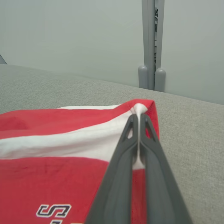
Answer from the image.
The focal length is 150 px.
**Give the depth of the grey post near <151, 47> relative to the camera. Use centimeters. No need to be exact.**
50 centimeters

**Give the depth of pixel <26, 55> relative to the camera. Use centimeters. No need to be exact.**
89 centimeters

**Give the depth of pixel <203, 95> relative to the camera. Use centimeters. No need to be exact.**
52 centimeters

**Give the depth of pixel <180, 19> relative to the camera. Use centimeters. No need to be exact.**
39 centimeters

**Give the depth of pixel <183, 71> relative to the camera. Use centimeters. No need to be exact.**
50 centimeters

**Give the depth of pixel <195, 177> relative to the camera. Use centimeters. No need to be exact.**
16 centimeters

